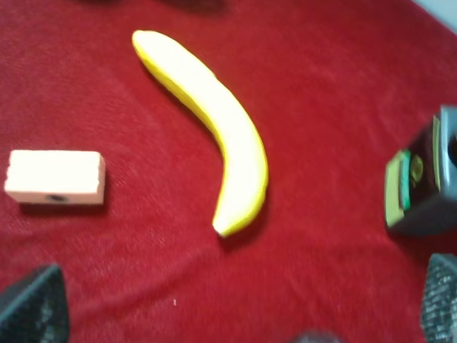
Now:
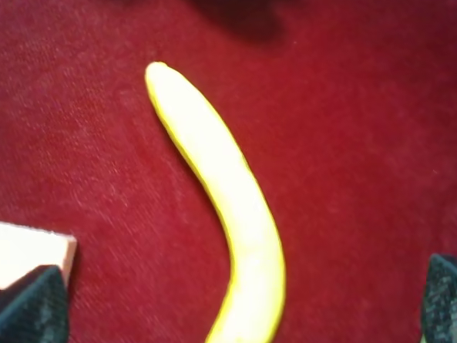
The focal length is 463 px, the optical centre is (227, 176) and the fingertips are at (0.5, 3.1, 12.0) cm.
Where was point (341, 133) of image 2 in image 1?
[285, 61]
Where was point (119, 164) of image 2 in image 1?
[126, 110]
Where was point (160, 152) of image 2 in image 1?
[156, 97]
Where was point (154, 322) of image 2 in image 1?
[174, 213]
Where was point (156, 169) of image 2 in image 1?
[155, 109]
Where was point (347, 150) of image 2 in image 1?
[292, 71]
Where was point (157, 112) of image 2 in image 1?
[147, 64]
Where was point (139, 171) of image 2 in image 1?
[142, 112]
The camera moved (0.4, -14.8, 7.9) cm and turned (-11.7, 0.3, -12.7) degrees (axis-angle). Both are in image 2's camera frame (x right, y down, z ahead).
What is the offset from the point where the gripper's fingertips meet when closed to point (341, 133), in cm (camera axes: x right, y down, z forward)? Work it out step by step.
In image 1: (285, 61)
Lens distortion: small
Corrected for the turn = (285, 61) rotated by (11.7, -0.3, 12.7) degrees = (323, -28)
Parallax in y = -28 - 133 = -161 px
Pixels from centre = -28 - 176 = -204 px
Depth = (focal length * move down - pixels from centre * move ahead) / parallax = (463 * (-14.8) - (-204) * 7.9) / (-161) = (-6852.4 - (-1611.6)) / (-161) = -5240.8 / (-161) = 32.6 cm
Right of the camera = (x - centre x) * depth / focal length = (341 - 227) * 32.6 / 463 = 8.0 cm
Down from the camera = (y - centre y) * depth / focal length = (133 - 176) * 32.6 / 463 = -3.0 cm
From the fingertips = (right, down, depth) - fingertips = (8.0, -3.0, 32.6) - (0.5, 3.1, 12.0) = (7.5, -6.1, 20.6) cm
Is that point where the fingertips would close? no
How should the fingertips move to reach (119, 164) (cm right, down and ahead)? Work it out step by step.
In image 1: (126, 110)
Lens distortion: small
Corrected for the turn = (126, 110) rotated by (11.7, -0.3, 12.7) degrees = (146, -13)
Parallax in y = -13 - 164 = -177 px
Pixels from centre = -13 - 176 = -189 px
Depth = (focal length * move down - pixels from centre * move ahead) / parallax = (463 * (-14.8) - (-189) * 7.9) / (-177) = (-6852.4 - (-1493.1)) / (-177) = -5359.3 / (-177) = 30.3 cm
Right of the camera = (x - centre x) * depth / focal length = (119 - 227) * 30.3 / 463 = -7.1 cm
Down from the camera = (y - centre y) * depth / focal length = (164 - 176) * 30.3 / 463 = -0.8 cm
From the fingertips = (right, down, depth) - fingertips = (-7.1, -0.8, 30.3) - (0.5, 3.1, 12.0) = (-7.6, -3.9, 18.3) cm
Is that point where the fingertips would close? no
